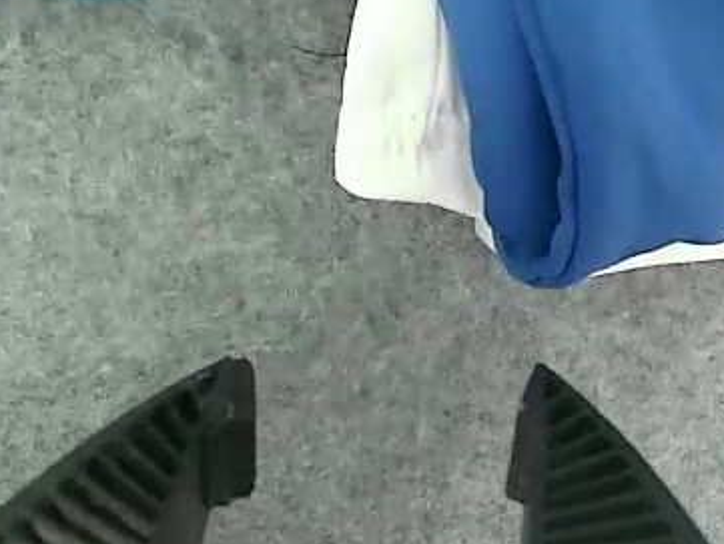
Input: The white shirt seen at 390,101 is how far from the camera, in mm? Number only.
Output: 176
Input: Tell me the distance from the viewpoint to the spot at 630,422. Use mm. Number only.
Output: 255
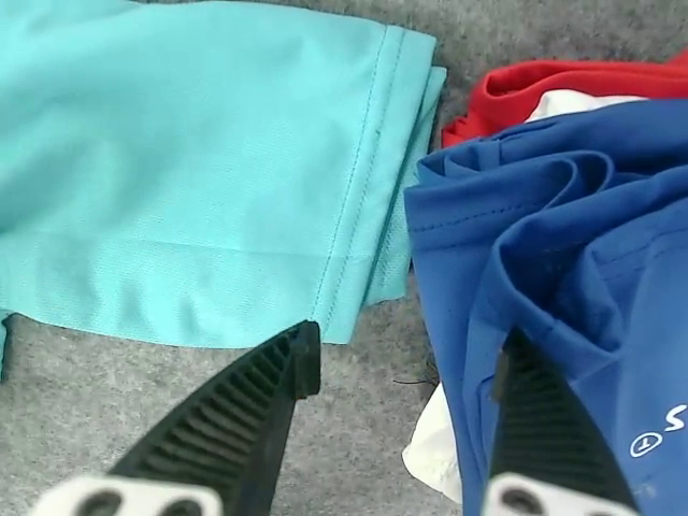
Input: The crumpled blue shirt seen at 559,246 is how far from the camera, in mm? Number only.
Output: 119
Input: Tell me the distance from the viewpoint to the spot at 435,273. Use mm. Number only.
Output: 137
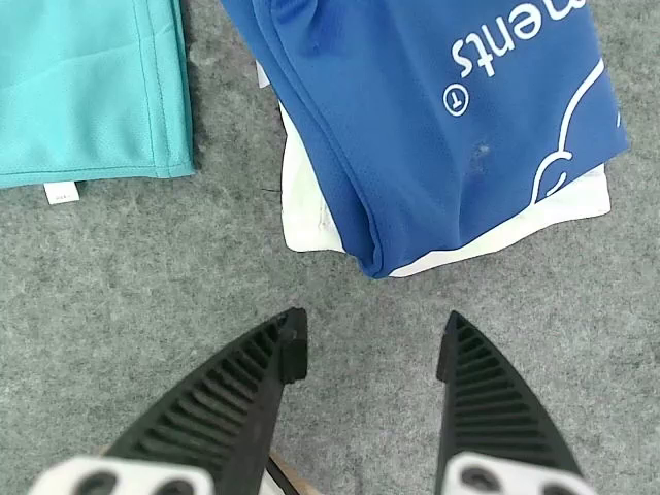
Input: The blue shirt seen at 413,124 is how far from the camera, in mm? Number only.
Output: 174
Input: Tell me the distance from the viewpoint to the spot at 564,468. Use mm. Number only.
Output: 77
